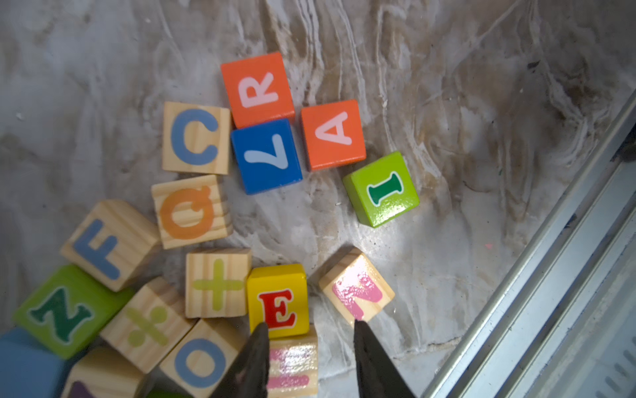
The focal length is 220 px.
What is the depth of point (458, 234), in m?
0.141
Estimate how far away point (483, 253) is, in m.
0.144
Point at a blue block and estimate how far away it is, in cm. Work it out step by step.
Location: (263, 145)
Opposite edges: (238, 163), (295, 149)
Size in the image = sqrt((295 - 238)^2 + (163 - 149)^2) = 59 px
Actual size ≈ 2.9 cm
Distance = focal length * actual size / size in the image = 220 * 2.9 / 59 = 10.8 cm
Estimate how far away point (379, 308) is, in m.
0.121
